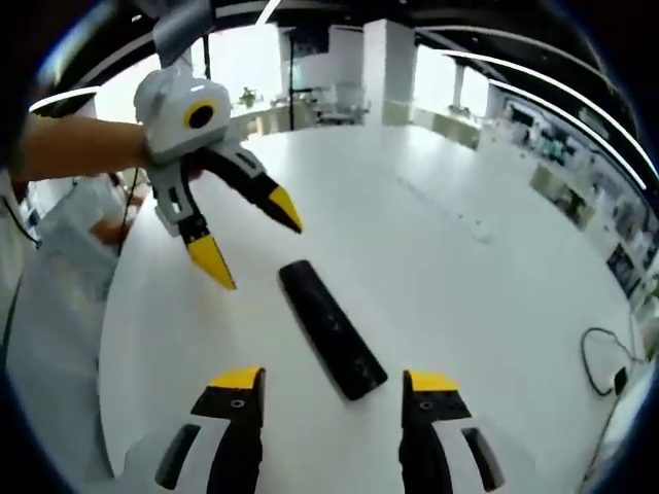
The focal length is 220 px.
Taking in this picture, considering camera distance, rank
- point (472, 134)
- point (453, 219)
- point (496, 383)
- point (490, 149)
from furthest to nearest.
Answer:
point (472, 134) → point (490, 149) → point (453, 219) → point (496, 383)

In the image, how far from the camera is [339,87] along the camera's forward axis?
250.2 centimetres

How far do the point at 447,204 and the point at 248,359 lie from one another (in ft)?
1.312

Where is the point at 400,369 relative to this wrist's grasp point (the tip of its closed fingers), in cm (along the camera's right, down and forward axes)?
(4.9, 3.7, 4.0)

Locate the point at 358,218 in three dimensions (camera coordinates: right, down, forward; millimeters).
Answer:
(40, -66, 313)

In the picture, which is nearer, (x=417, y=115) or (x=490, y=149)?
(x=490, y=149)

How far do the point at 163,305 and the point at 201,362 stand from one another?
0.326ft

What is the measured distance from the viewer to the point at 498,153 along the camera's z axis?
172.0 centimetres

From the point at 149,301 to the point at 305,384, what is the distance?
0.727ft

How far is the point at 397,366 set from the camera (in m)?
0.169

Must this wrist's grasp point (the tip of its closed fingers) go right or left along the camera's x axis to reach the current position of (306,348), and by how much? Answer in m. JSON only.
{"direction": "left", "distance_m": 0.033}

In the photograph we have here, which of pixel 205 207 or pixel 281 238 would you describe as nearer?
pixel 281 238

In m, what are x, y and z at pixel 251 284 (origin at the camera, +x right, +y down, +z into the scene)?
(-0.088, 0.023, 0.229)

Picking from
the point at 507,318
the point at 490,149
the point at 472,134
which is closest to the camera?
the point at 507,318

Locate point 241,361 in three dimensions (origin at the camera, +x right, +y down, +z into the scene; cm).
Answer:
(-8.0, 8.8, 17.0)

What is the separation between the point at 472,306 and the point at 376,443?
17.7 cm

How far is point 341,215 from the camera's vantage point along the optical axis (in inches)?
12.55

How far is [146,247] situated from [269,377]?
0.312m

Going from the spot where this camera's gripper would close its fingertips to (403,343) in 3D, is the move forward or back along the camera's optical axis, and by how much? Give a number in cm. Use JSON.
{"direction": "forward", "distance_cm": 5.7}

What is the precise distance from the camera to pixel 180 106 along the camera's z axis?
0.100 m

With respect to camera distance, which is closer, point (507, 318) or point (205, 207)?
point (507, 318)

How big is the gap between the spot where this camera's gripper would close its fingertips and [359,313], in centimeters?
8.2

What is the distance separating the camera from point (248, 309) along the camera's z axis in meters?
0.208

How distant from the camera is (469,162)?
592 mm

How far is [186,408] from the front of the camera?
13.0cm

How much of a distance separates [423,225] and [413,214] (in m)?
0.031

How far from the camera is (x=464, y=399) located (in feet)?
0.462
